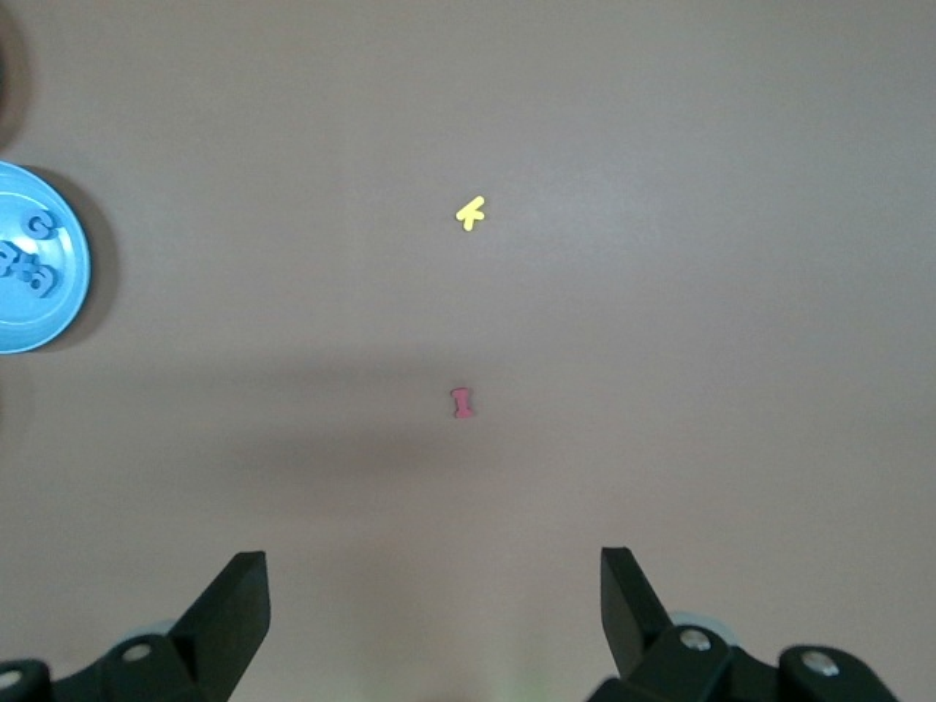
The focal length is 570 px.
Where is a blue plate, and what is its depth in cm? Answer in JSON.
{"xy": [51, 315], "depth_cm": 60.1}
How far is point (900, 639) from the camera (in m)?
0.66
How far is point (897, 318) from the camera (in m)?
0.60
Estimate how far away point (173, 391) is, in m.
0.63
